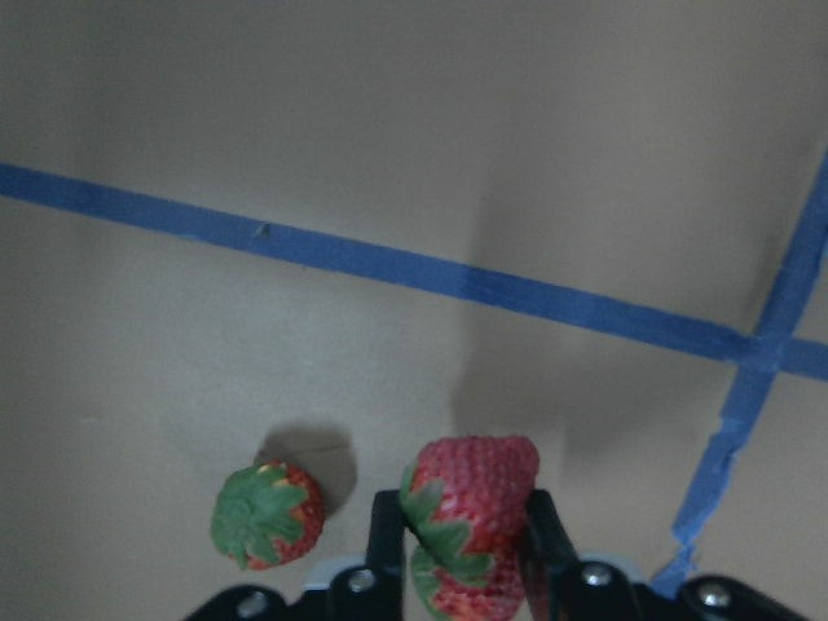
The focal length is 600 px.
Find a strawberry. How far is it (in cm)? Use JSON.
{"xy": [268, 514], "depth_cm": 16.5}
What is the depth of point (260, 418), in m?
0.185
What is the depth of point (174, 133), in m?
0.161
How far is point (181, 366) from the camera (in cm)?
18.3
